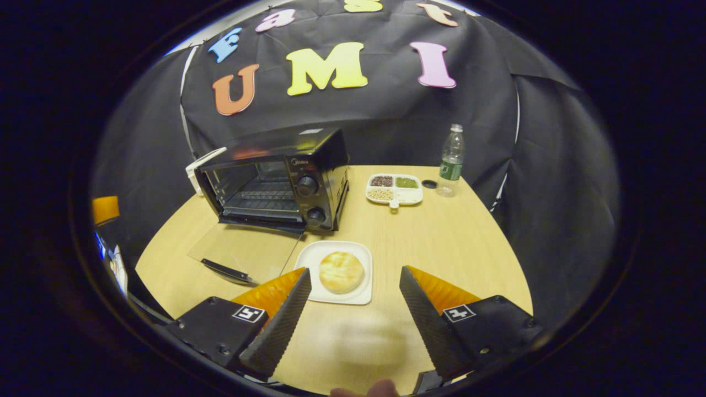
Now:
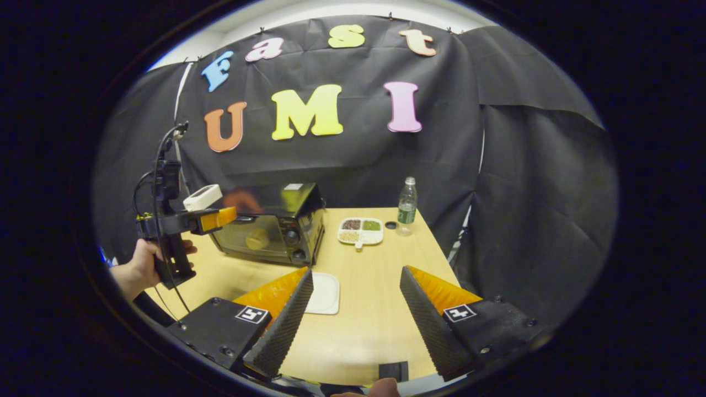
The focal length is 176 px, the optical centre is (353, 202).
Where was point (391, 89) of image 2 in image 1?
[418, 47]
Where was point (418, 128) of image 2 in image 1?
[452, 84]
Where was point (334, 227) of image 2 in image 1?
[361, 185]
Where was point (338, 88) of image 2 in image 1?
[360, 45]
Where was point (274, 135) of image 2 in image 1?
[290, 91]
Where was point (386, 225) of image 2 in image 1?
[423, 183]
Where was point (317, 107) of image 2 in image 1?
[338, 61]
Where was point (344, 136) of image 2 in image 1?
[369, 89]
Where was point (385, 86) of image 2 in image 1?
[411, 44]
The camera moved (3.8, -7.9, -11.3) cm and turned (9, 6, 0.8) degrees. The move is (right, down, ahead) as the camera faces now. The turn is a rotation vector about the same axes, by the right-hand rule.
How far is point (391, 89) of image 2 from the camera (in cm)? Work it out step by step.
In image 1: (418, 47)
Lens distortion: too large to triangulate
Depth by eye ~ 65.2 cm
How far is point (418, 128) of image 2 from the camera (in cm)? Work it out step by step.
In image 1: (452, 84)
Lens distortion: too large to triangulate
Depth by eye ~ 71.9 cm
